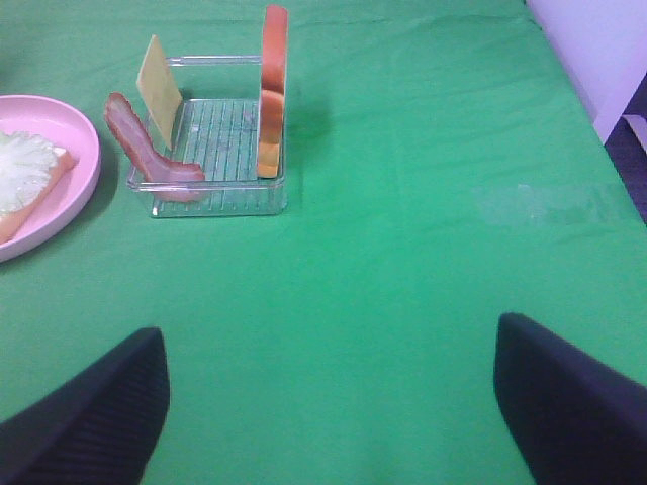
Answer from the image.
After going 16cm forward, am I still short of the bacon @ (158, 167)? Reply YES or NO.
YES
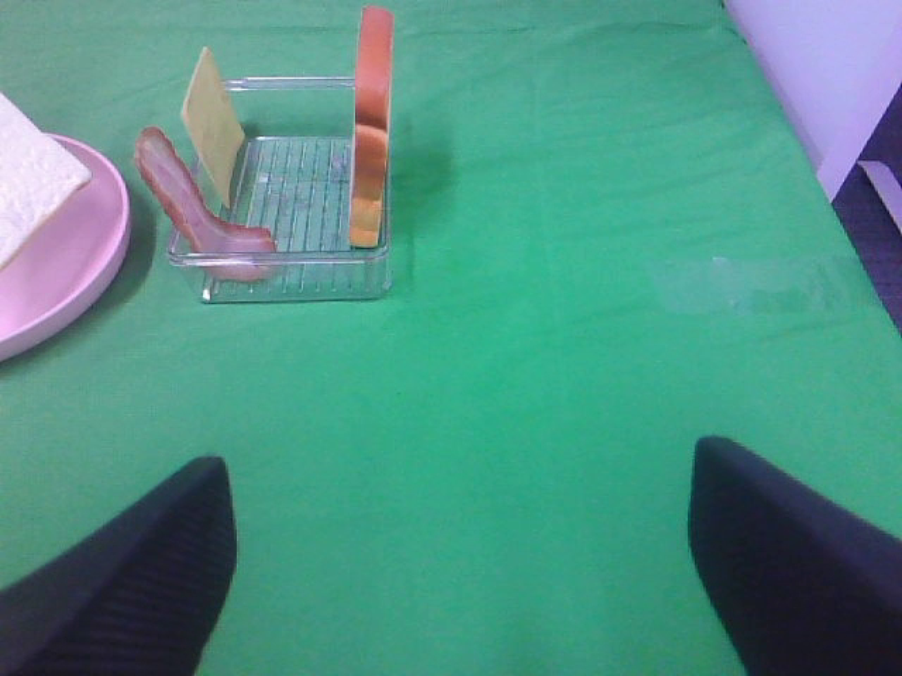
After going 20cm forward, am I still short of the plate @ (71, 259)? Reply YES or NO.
YES
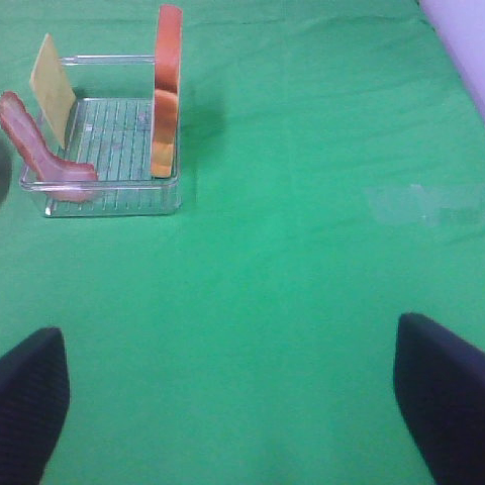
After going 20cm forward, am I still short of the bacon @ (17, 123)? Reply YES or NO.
YES
